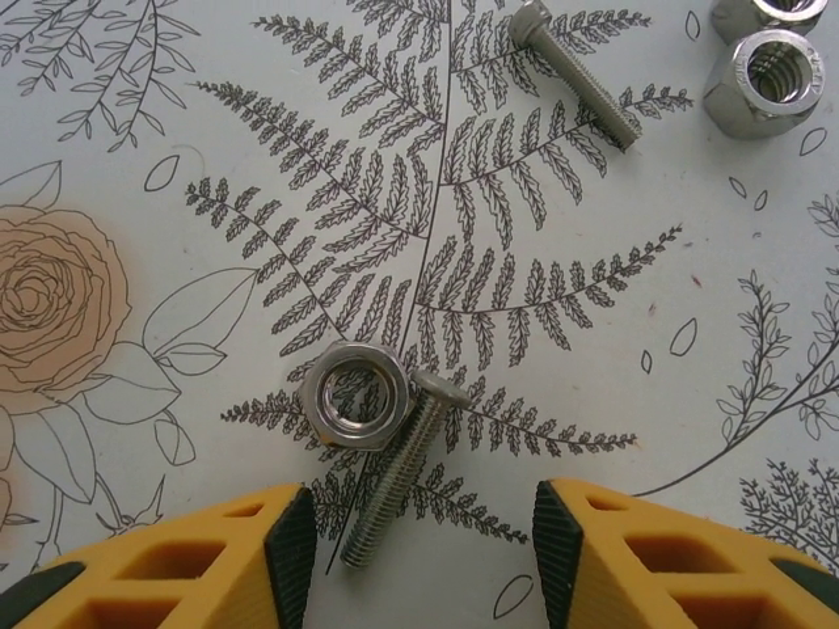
<question>Find the distance between the hex nut and the camera. (Unit: metres)</question>
<answer>0.097 m</answer>
<question>Find the distance between the screw and the camera. (Unit: metres)</question>
<answer>0.094 m</answer>
<question>What horizontal-and-vertical displacement aligns the gripper with the screw (metres)?</question>
<answer>left 0.005 m and up 0.006 m</answer>
<question>Checking alignment with the hex nut: does the arm go left or right?</question>
<answer>left</answer>
<question>Up or down, in the image from the gripper's camera, to point the fingers at the hex nut?</question>
<answer>up</answer>
